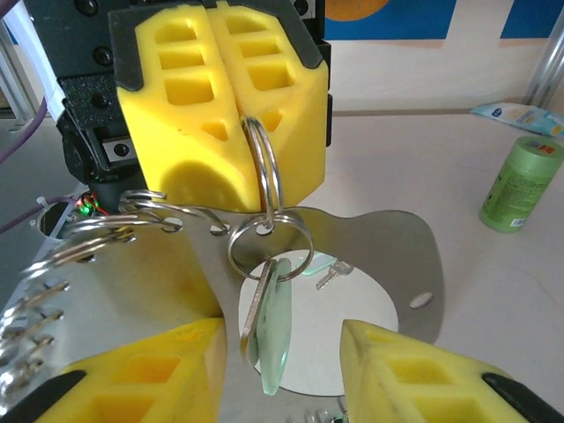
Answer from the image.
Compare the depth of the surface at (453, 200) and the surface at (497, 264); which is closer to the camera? The surface at (497, 264)
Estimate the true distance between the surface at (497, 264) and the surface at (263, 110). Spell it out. Four hundred millimetres
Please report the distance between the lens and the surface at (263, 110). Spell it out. Seventy-four millimetres
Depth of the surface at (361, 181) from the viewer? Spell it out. Four hundred ninety-nine millimetres
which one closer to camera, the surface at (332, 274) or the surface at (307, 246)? The surface at (307, 246)
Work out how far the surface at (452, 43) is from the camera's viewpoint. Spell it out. Six hundred fifty millimetres
